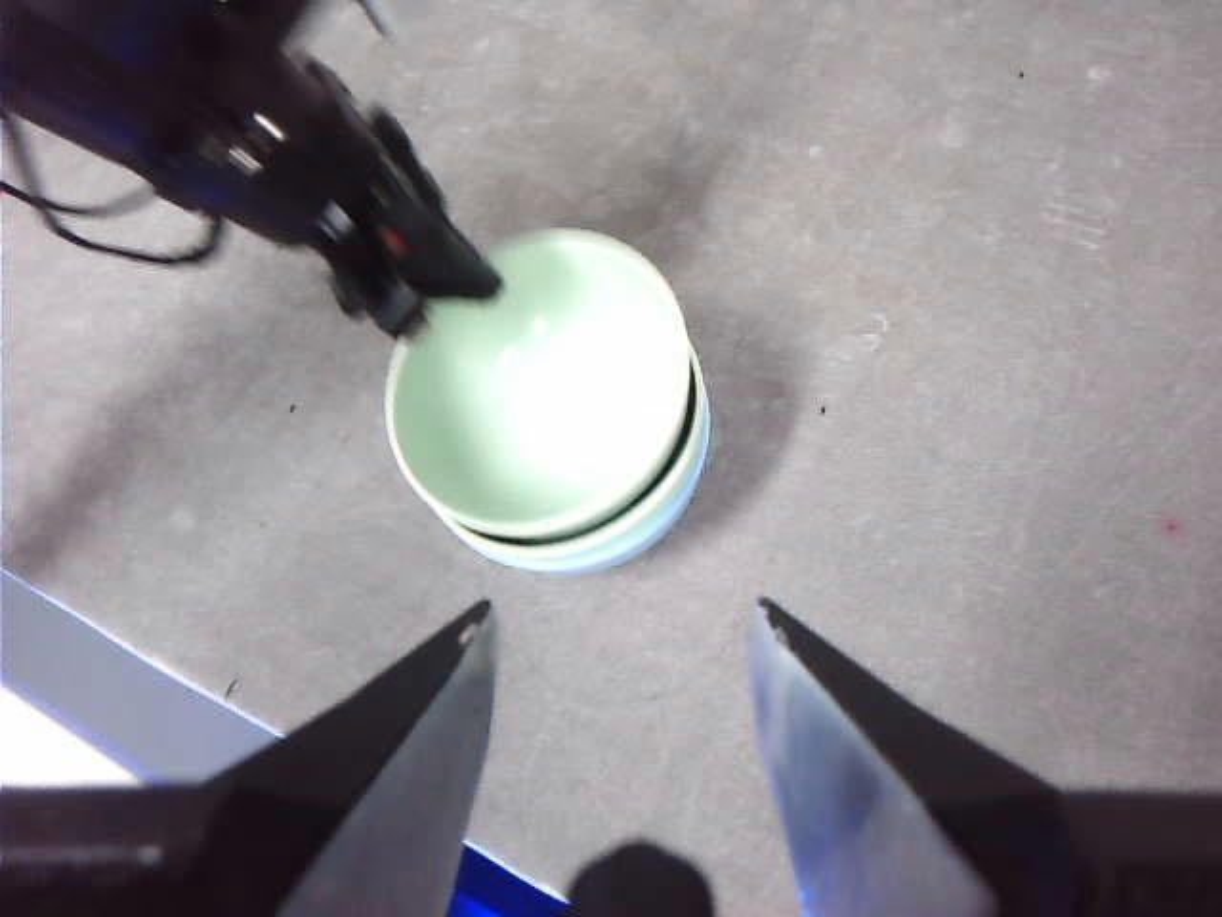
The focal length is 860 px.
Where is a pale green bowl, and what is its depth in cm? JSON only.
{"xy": [537, 402], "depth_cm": 38.7}
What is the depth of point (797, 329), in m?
0.46
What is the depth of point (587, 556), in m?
0.35
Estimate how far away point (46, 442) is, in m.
0.53
